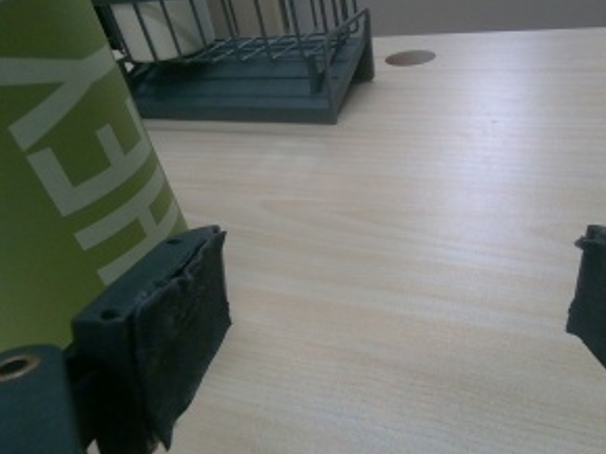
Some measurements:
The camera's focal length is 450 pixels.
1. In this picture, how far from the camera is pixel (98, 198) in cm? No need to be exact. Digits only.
13
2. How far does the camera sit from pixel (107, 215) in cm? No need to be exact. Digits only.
13
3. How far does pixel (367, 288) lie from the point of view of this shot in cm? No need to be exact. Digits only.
19
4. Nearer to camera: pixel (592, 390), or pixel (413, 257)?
pixel (592, 390)
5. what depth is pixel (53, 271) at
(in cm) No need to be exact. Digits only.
13
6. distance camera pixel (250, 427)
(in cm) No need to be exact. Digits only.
15
